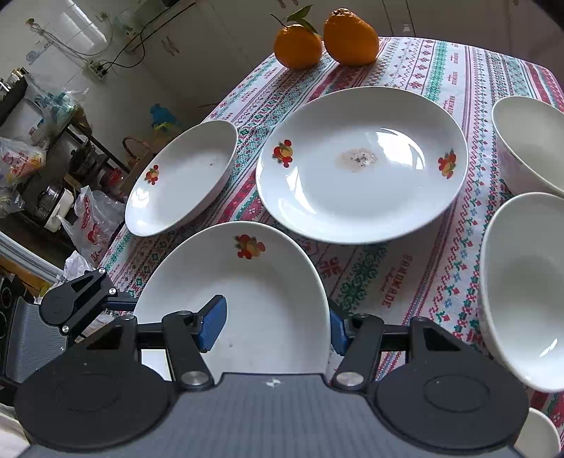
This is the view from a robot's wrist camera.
Is the camera more than 200 cm away from the point at (102, 148)? Yes or no?
no

Tell me which of the tablecloth located at (415, 268) and the plastic bag located at (92, 218) is more distant from the lens. Tell me briefly.
It's the plastic bag.

Estimate, in the real 3D scene, the distance from the tablecloth located at (415, 268) to the plastic bag located at (92, 218). A rough figure will do. Tell me briefly.
The distance is about 130 cm.

From the camera, how far is the point at (52, 210)? A rough figure will do. Tell me briefly.
Approximately 98 cm.

what is distance of the point at (231, 69) to the camera
A rough figure will do. Tell me briefly.
Somewhere near 122 cm.

Estimate depth: the point at (234, 69). A rough figure will do. Tell me briefly.
About 121 cm from the camera.

